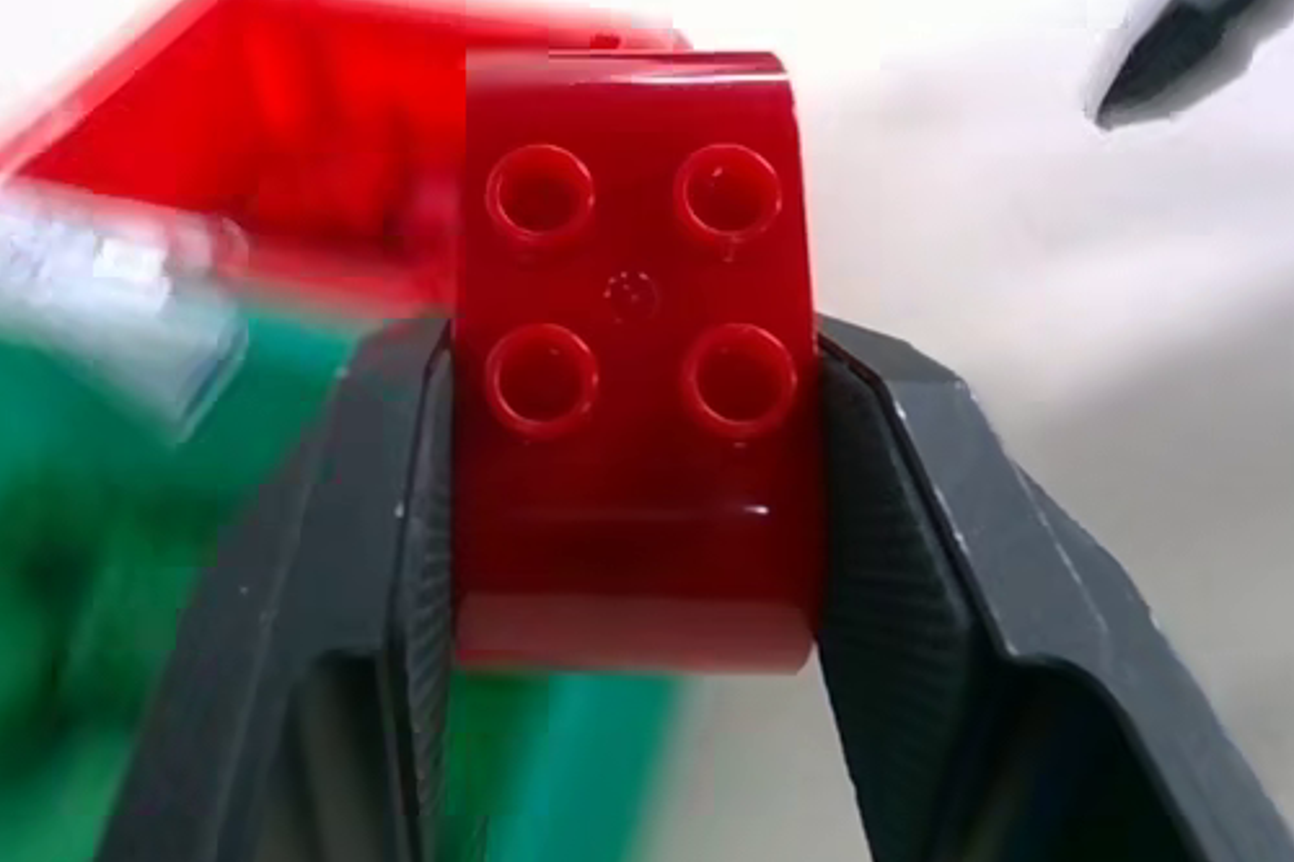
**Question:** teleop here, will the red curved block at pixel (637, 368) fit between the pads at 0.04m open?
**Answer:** yes

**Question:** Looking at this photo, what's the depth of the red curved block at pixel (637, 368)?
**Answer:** 8.3cm

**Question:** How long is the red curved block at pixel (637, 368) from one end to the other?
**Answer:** 5.2cm

